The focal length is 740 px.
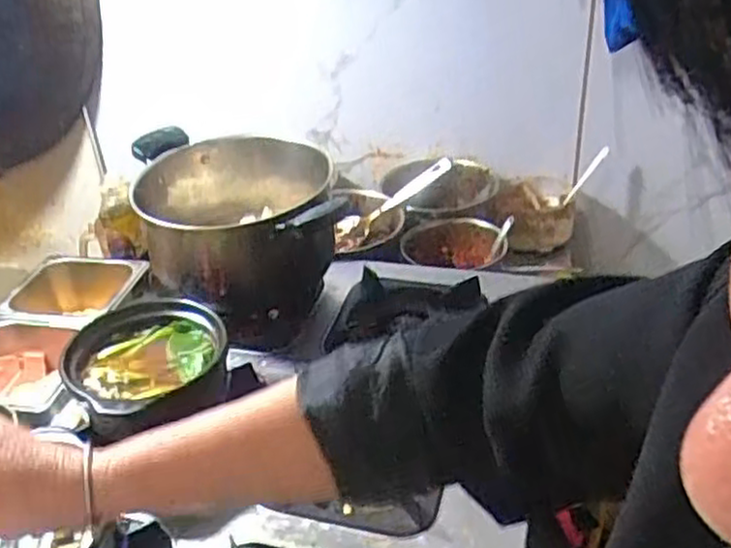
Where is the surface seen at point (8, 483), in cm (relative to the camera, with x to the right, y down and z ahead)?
(-19.8, 11.6, 40.5)

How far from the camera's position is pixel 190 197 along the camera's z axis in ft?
3.440

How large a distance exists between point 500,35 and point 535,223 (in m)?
0.416

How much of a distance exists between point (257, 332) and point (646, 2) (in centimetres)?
69.4

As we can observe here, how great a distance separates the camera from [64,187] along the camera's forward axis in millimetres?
1414

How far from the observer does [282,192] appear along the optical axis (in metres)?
1.073

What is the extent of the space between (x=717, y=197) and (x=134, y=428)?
0.919m

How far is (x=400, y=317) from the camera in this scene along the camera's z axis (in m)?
0.929

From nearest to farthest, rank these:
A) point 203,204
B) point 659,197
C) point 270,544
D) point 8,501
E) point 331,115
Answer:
point 8,501 → point 270,544 → point 203,204 → point 659,197 → point 331,115

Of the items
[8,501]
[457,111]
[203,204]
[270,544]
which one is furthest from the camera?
[457,111]

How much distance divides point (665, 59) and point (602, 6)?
15.9 centimetres

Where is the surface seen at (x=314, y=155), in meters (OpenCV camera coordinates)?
(-0.073, -0.168, 1.045)

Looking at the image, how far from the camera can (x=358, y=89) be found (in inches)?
49.91

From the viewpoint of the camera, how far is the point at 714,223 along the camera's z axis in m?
1.136

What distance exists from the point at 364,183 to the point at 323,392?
0.939 meters

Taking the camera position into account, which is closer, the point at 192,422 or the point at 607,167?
the point at 192,422

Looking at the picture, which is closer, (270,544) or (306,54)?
(270,544)

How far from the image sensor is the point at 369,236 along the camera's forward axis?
1.176 meters

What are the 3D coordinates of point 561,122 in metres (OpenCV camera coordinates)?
(0.425, -0.329, 1.622)

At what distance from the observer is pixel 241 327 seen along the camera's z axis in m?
0.938

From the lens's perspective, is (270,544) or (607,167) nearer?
(270,544)

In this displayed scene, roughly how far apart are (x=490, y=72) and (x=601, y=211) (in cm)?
39.6

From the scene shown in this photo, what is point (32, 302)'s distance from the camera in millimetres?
1070
